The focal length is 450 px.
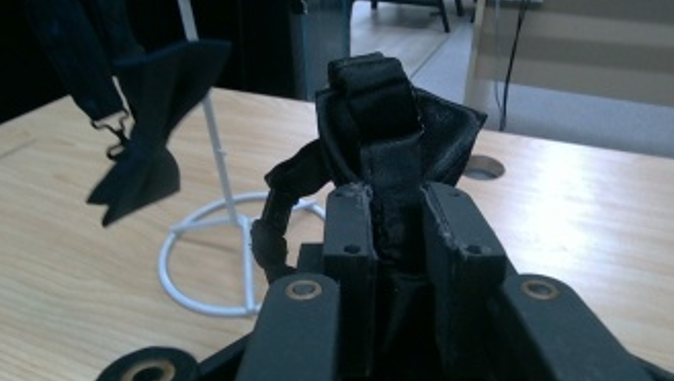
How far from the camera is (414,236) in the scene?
103mm

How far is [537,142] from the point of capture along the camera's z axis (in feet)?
1.56

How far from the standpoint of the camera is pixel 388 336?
0.09m

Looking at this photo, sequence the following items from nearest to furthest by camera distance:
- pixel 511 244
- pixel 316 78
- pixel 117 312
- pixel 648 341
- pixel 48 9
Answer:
pixel 48 9
pixel 648 341
pixel 117 312
pixel 511 244
pixel 316 78

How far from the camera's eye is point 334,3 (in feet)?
6.31

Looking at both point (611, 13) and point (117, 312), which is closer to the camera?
point (117, 312)

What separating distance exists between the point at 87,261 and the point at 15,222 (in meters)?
0.10

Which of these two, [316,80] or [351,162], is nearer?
[351,162]

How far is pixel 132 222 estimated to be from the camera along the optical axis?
38.3 centimetres

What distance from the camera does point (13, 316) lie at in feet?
1.00

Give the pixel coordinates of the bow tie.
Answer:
(390, 128)

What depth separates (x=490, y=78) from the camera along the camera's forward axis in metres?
1.50

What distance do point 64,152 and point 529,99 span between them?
209.7 cm

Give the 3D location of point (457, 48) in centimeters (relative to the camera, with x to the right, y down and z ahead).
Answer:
(79.0, -92.7, 287.4)

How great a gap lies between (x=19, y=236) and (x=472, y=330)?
0.41 metres

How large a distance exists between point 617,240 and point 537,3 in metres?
1.20

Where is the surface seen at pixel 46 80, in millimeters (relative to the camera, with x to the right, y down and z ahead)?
(-700, -264, 1110)

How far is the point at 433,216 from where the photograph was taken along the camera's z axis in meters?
0.09
